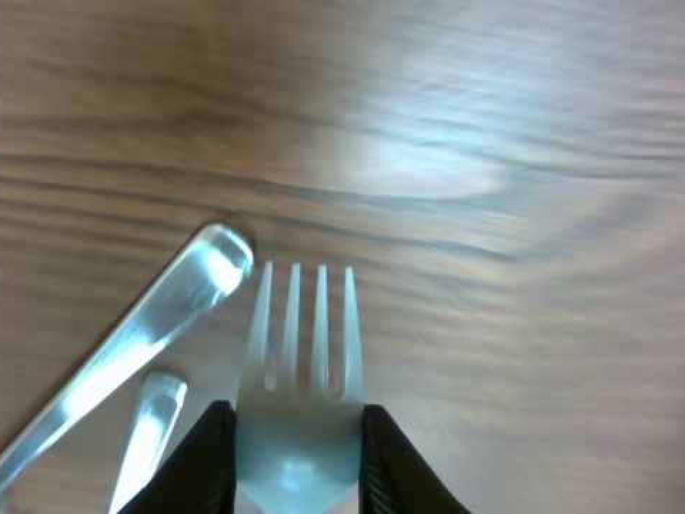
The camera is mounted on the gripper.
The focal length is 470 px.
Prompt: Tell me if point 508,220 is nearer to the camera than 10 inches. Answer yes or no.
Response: yes

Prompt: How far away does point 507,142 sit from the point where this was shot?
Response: approx. 5.2 inches

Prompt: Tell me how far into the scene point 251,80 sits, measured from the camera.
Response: approx. 4.8 inches

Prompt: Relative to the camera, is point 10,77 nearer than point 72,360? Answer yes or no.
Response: yes

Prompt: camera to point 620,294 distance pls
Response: approx. 5.7 inches

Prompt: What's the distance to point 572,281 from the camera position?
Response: approx. 5.7 inches

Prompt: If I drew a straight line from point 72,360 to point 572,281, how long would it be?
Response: approx. 6.2 inches

